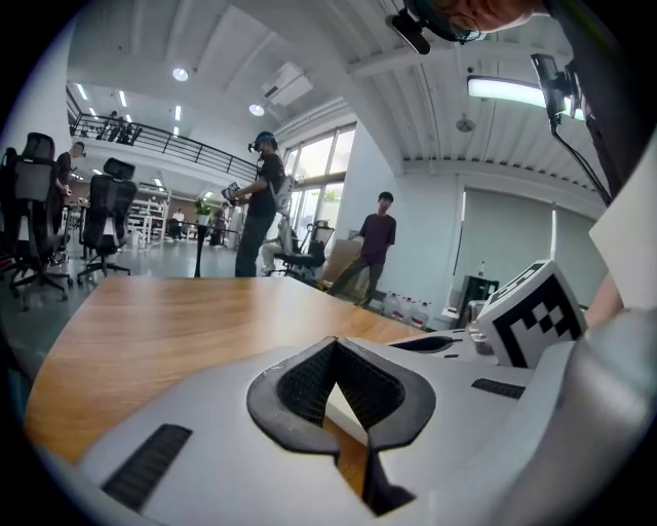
Find the real distance, not the image one, between the surface at (366,252) and the surface at (447,199). Answer in a sentence.
=> I get 1.69 metres.
How much more remote from the camera is the surface at (337,287) than the surface at (264,171)? Answer in a sentence.
=> I'd say 1.18 metres.
What distance separates the surface at (440,136) from the camera? Tell me briefly.
=> Roughly 1.57 metres from the viewpoint.
Could you work out the distance between the surface at (337,287) and the surface at (412,235)? Tell me briefly.
=> About 1.54 metres.
How far away does the surface at (433,177) sit from the point where this was shot? Tell me briefly.
=> Looks like 2.22 metres.
Any idea how far the surface at (433,177) is from the surface at (264,171)? Tell me briefly.
=> roughly 2.68 metres
Do you think the surface at (412,235) or the surface at (366,252) is closer to the camera? Answer in a sentence.
=> The surface at (366,252) is nearer the lens.
I'd like the distance from the camera to the surface at (447,199). Tell me briefly.
=> Maybe 2.12 metres.
